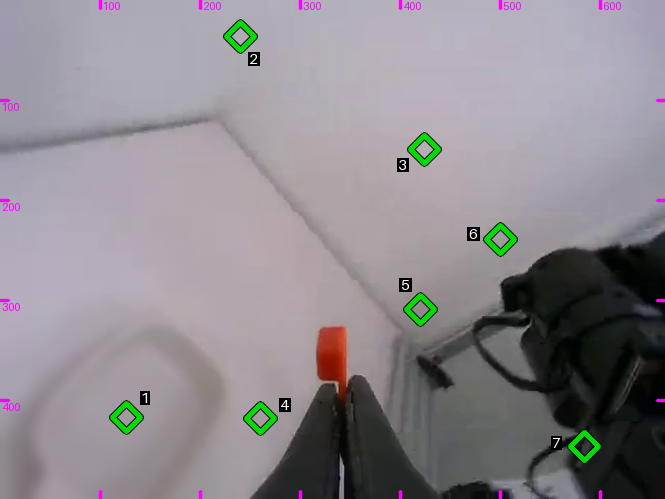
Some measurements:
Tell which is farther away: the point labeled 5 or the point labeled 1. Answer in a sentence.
Out of the point labeled 5 and the point labeled 1, the one further from the camera is the point labeled 5.
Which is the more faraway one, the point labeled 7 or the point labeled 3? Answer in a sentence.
Of the point labeled 7 and the point labeled 3, the more remote from the camera is the point labeled 3.
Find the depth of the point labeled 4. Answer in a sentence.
The camera sees the point labeled 4 at a depth of 53.4cm.
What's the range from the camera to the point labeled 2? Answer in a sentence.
The camera is separated from the point labeled 2 by 73.0cm.
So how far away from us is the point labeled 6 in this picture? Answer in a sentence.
Measured from the camera, the point labeled 6 is 90.1cm away.
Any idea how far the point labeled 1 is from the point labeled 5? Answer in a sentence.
The Euclidean distance from the point labeled 1 to the point labeled 5 measures 72.7cm.
